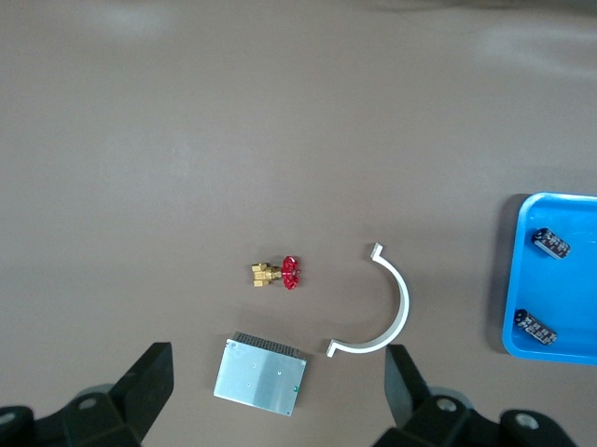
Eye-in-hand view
Question: I need to point straight at the silver box seen at <259, 374>. How much left/right, how much up/down? Answer in metres. Round it.
Answer: 0.06 m left, 0.21 m down.

Question: Compute the distance along the gripper's forward axis from the finger tips to the white curved clamp seen at <359, 348>. Answer in metres. Round it.
Answer: 0.40 m.

Question: Is my end effector aligned on the red-handled brass valve seen at <266, 274> inside 0.04 m? Answer yes or no.
Answer: No.

Question: Please say if the white curved clamp seen at <359, 348> is on the left or right of the tool.
Answer: Right.

Question: Please report the distance between the lens and the silver box seen at <259, 374>. Answer in metres. Round it.
Answer: 0.57 m.

